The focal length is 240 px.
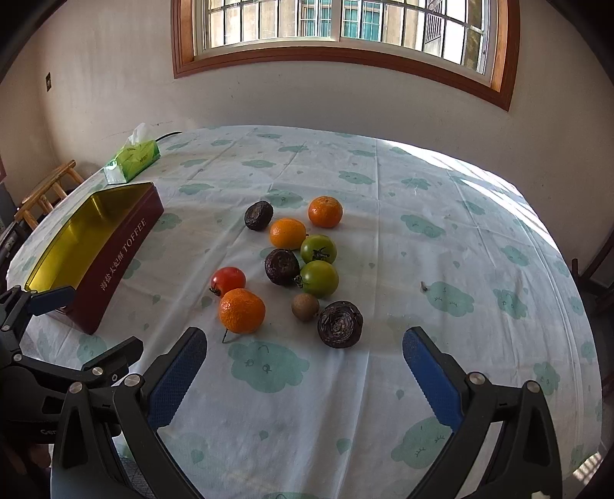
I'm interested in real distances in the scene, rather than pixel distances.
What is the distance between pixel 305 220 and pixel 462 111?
2.944ft

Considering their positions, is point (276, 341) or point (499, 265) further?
point (499, 265)

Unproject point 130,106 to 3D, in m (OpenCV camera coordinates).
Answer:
(-1.045, -0.920, 0.886)

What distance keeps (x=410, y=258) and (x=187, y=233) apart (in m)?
0.28

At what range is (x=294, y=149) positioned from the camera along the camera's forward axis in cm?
47.4

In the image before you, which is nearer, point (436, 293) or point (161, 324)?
point (161, 324)

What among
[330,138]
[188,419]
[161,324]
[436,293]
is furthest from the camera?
[330,138]

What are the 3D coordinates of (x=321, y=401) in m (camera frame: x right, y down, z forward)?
(0.012, 0.107, 0.158)

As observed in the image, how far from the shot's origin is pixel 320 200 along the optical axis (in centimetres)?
28.2

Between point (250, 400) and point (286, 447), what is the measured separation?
47 millimetres

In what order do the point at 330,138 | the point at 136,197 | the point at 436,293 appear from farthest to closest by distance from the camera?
the point at 330,138, the point at 136,197, the point at 436,293

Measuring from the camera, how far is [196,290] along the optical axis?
220 mm

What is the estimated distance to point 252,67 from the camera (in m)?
0.72

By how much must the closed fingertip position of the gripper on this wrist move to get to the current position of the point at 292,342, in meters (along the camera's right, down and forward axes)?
(-0.012, 0.033, 0.062)

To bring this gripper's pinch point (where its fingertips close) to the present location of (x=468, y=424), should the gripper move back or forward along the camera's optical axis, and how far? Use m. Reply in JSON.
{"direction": "back", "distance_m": 0.087}

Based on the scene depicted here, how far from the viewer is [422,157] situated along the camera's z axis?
0.49 meters

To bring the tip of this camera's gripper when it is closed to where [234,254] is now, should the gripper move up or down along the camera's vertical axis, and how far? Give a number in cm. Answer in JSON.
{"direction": "up", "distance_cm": 4.3}

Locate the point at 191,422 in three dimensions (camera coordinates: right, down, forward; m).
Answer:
(-0.090, 0.127, 0.138)

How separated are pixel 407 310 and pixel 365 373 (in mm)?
79

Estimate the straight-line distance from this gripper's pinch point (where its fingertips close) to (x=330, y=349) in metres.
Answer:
0.07

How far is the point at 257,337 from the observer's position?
0.636 ft

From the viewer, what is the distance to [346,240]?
0.28 meters

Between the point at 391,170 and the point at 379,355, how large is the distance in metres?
0.37

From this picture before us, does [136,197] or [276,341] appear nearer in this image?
[276,341]

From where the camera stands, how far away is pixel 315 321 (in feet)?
0.67

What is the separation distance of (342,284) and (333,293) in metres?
0.02

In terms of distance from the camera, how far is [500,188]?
0.44 m
